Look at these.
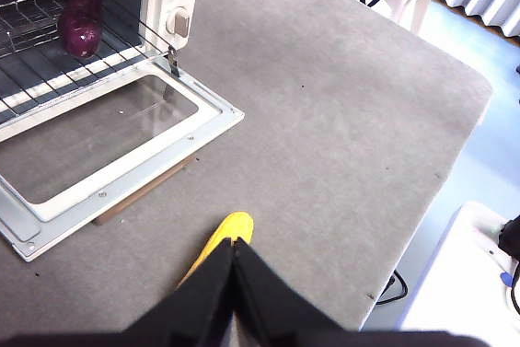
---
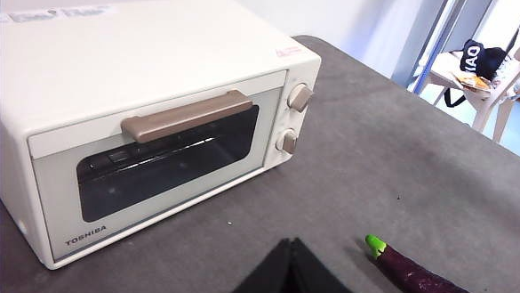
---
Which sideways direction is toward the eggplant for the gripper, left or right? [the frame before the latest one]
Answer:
left
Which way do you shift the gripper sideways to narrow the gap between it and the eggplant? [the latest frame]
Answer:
right
